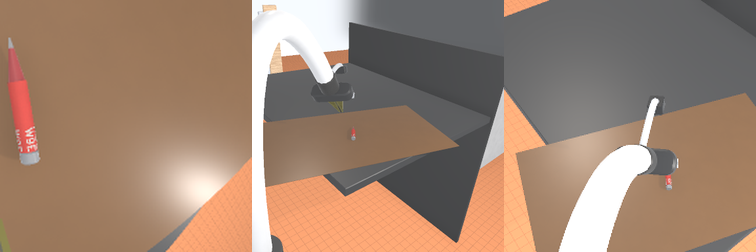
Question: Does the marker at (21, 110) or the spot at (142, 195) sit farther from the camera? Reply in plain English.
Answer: The spot at (142, 195) is the farther one.

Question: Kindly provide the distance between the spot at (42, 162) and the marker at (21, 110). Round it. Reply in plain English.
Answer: They're about 2 inches apart.

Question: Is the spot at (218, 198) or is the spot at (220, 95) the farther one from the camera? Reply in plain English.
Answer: It's the spot at (218, 198).

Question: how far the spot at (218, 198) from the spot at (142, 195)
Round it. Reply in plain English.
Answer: approx 58 inches

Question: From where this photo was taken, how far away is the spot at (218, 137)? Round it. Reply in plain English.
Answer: That's 13 inches.

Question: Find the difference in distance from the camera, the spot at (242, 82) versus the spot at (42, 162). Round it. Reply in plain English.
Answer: The spot at (242, 82) sits 5 inches further back.

